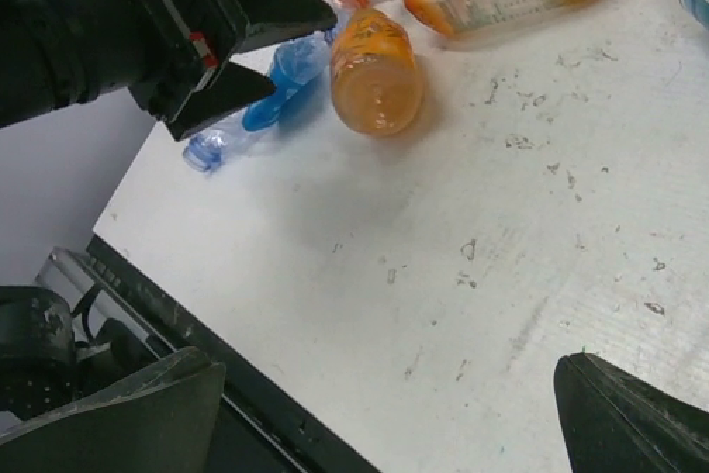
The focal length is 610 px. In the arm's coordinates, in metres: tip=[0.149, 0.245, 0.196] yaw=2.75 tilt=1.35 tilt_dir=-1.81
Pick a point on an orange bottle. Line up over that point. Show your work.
Orange bottle: at (374, 69)
Going straight down, the gripper lands at: (612, 462)
Error right in the picture: about -0.105 m
Error up in the picture: about 0.262 m
Picture right, in the arm's axes = (cos(yaw), sin(yaw)) = (cos(2.75), sin(2.75)) = (-0.924, 0.382)
Picture up, in the arm's axes = (-sin(yaw), cos(yaw)) = (-0.382, -0.924)
Move = error right * picture right + error up * picture up = -0.105 * (-0.924, 0.382) + 0.262 * (-0.382, -0.924) = (-0.003, -0.282) m
New position = tip + move = (0.149, 0.245) + (-0.003, -0.282) = (0.146, -0.037) m
Distance to move = sqrt((-0.003)^2 + (-0.282)^2) = 0.282 m
Lined up to begin with (within 0.02 m)? 0.282 >= 0.02, so no
